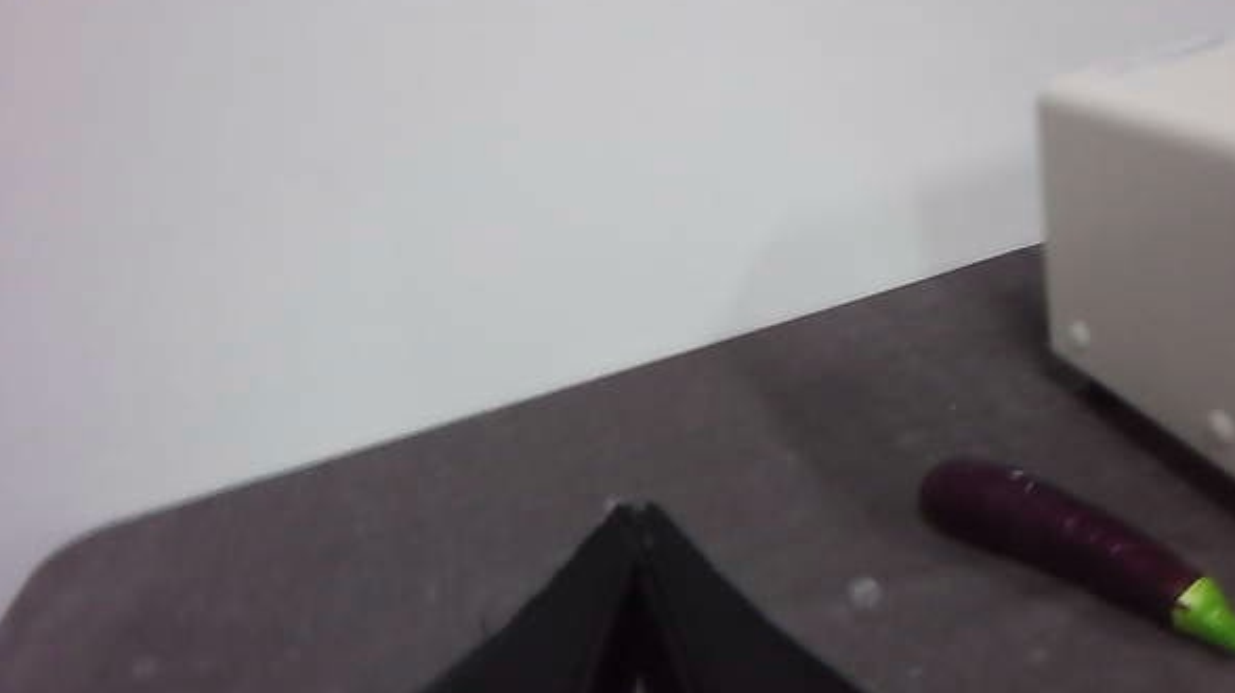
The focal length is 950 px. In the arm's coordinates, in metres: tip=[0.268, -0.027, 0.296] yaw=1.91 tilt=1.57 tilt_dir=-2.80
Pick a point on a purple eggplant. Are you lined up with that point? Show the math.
Purple eggplant: at (1070, 544)
Spot straight below the gripper: below the image
Offset right in the image ≈ 0.159 m
Offset up in the image ≈ 0.285 m
Image right, in the arm's axes = (cos(yaw), sin(yaw)) = (cos(1.91), sin(1.91)) = (-0.333, 0.943)
Image up, in the arm's axes = (-sin(yaw), cos(yaw)) = (-0.943, -0.333)
Move = offset right × image right + offset up × image up = 0.159 × (-0.333, 0.943) + 0.285 × (-0.943, -0.333) = (-0.322, 0.055) m
Goal = tip + move = (0.268, -0.027) + (-0.322, 0.055) = (-0.054, 0.028) m
Distance to move = √((-0.322)² + 0.055²) = 0.327 m
Lined up (within 0.02 m)? 0.327 ≥ 0.02, so no
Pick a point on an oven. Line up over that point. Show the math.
Oven: at (1175, 257)
Spot straight below the gripper: below the image
Offset right in the image ≈ 0.241 m
Offset up in the image ≈ 0.342 m
Image right, in the arm's axes = (cos(yaw), sin(yaw)) = (cos(1.91), sin(1.91)) = (-0.333, 0.943)
Image up, in the arm's axes = (-sin(yaw), cos(yaw)) = (-0.943, -0.333)
Move = offset right × image right + offset up × image up = 0.241 × (-0.333, 0.943) + 0.342 × (-0.943, -0.333) = (-0.403, 0.113) m
Goal = tip + move = (0.268, -0.027) + (-0.403, 0.113) = (-0.135, 0.086) m
Distance to move = √((-0.403)² + 0.113²) = 0.419 m
Already lined up (within 0.02 m)? 0.419 ≥ 0.02, so no
